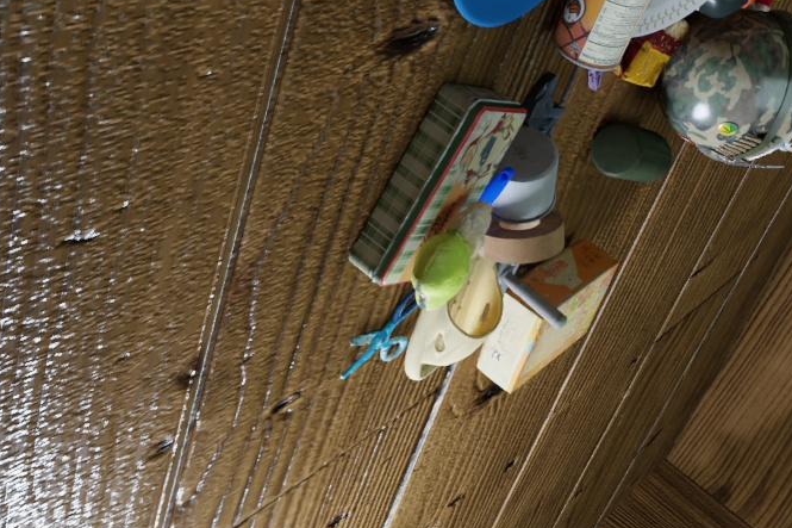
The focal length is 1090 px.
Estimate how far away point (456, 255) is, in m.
1.024
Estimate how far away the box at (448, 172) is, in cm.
105.1
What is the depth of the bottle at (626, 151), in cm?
145.4
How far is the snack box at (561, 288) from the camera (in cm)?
149.7
